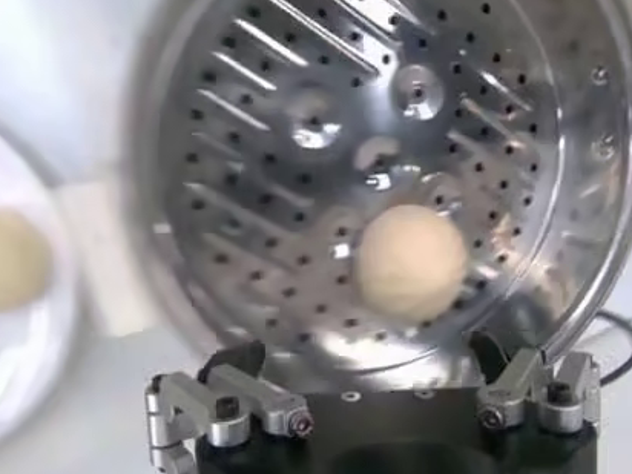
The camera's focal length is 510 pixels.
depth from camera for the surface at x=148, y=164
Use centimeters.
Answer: 24.1
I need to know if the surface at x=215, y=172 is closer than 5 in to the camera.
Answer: no
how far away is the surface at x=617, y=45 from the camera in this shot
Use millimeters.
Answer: 284
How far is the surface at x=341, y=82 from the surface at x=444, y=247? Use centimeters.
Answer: 12.2
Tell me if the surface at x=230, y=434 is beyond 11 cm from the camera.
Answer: yes
